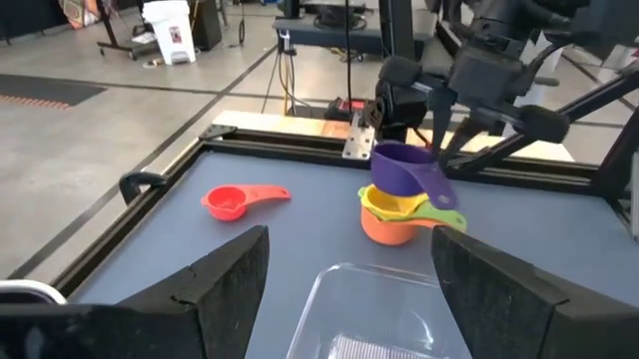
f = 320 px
Q1. What lateral offset do the fingertips have to make up to be aligned with the purple measuring cup? A rough figure will do. Don't use digits.
A1. right eight centimetres

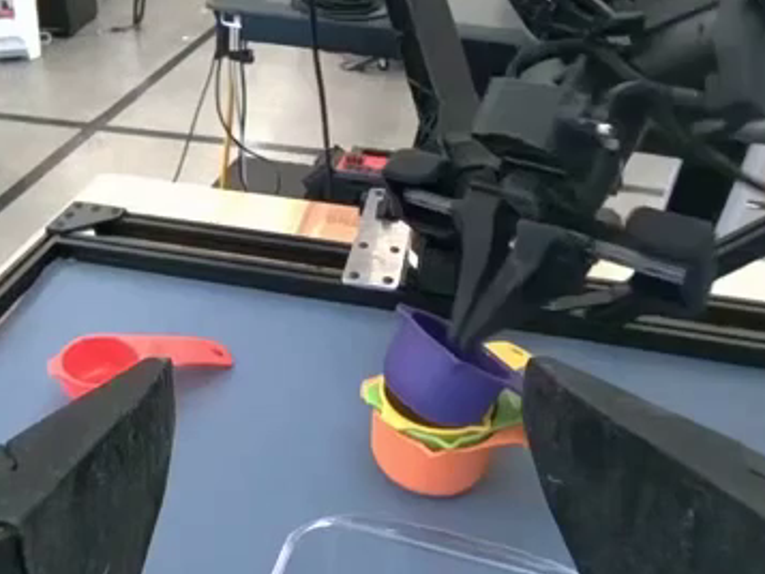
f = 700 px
Q2. What lateral offset do the fingertips have to make up to be aligned with the purple cup at [446, 386]? A rough figure will do. Don't use digits.
A2. right eight centimetres

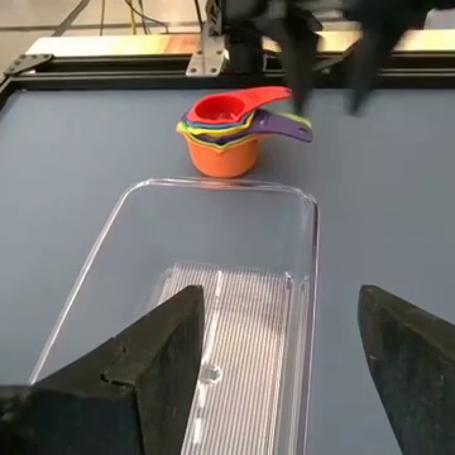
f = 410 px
Q3. What lateral offset do the fingertips have to make up to be aligned with the orange cup? A rough figure will do. Don't use digits.
A3. left three centimetres

